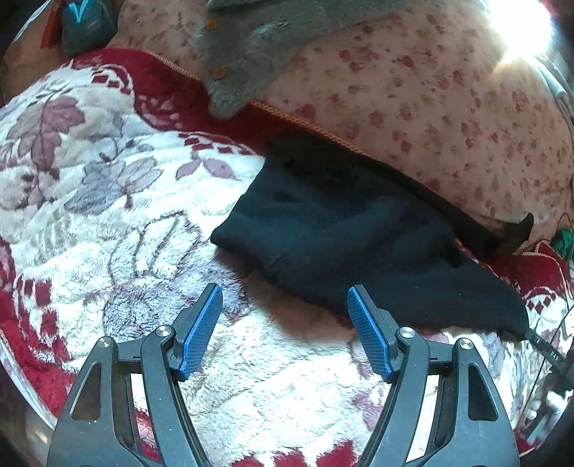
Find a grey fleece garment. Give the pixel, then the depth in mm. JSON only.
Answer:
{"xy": [244, 54], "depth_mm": 253}

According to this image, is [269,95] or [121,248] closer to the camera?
[121,248]

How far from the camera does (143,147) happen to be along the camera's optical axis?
0.252 metres

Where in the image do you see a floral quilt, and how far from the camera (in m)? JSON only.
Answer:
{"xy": [412, 93], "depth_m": 0.276}

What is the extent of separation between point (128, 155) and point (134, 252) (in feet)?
0.587

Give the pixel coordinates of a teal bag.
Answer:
[89, 21]

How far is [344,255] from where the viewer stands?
0.156 m

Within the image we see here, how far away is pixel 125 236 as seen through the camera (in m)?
0.156

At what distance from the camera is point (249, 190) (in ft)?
0.670

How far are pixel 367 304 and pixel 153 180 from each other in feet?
0.779

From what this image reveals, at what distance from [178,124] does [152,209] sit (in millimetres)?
205

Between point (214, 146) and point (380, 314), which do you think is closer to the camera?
point (380, 314)

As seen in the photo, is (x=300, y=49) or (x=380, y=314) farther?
(x=300, y=49)

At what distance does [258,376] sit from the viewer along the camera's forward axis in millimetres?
120

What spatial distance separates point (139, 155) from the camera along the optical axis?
23.8cm

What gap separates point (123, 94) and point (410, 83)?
492 millimetres

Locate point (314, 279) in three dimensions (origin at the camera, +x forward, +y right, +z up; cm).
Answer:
(14.5, 2.1, -3.0)

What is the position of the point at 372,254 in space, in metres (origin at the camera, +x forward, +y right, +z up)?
(0.172, 0.073, -0.016)

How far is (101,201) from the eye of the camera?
17.3cm

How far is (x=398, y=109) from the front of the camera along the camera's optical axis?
29.1cm
